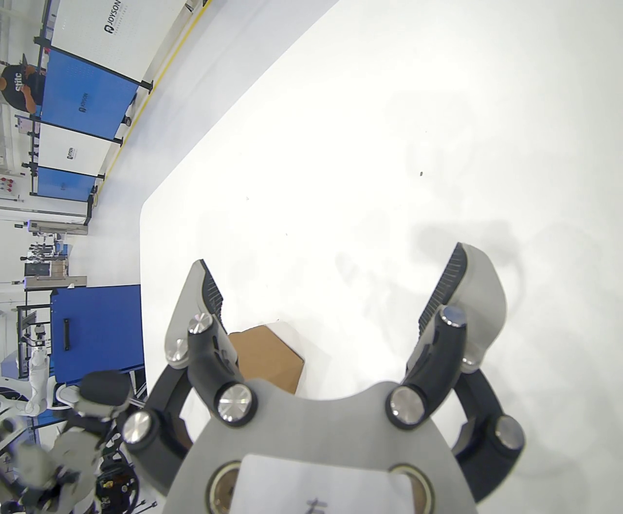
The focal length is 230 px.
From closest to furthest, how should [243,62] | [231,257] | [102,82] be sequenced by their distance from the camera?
[231,257] → [243,62] → [102,82]

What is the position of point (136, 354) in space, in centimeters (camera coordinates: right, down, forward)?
(-90.8, 51.0, 109.1)

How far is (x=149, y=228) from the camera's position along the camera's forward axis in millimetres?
616

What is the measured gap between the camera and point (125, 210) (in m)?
3.17

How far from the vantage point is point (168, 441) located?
61 millimetres

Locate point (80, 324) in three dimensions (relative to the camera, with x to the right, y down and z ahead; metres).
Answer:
(-1.084, 0.335, 0.964)

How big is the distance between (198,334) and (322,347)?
0.20m

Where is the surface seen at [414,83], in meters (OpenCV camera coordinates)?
(0.086, -0.154, 0.212)

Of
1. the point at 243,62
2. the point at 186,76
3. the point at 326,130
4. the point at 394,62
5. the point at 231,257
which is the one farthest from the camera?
the point at 186,76

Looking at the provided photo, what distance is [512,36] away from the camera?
16.6cm

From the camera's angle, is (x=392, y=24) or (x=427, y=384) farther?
(x=392, y=24)

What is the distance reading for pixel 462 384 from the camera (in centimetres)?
8.3

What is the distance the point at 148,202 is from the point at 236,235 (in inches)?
17.83

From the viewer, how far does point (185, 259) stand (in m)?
0.47

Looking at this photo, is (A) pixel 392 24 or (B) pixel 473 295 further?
(A) pixel 392 24

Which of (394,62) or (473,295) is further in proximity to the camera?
(394,62)

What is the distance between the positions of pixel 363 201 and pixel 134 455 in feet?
0.75

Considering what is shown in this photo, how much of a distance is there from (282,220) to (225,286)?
162 millimetres

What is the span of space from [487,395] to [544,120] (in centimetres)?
18.8

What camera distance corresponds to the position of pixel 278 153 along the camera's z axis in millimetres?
317

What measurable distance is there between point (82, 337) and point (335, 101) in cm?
139.8

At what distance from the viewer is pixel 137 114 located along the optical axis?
332.3cm

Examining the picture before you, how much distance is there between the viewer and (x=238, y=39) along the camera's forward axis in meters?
1.67
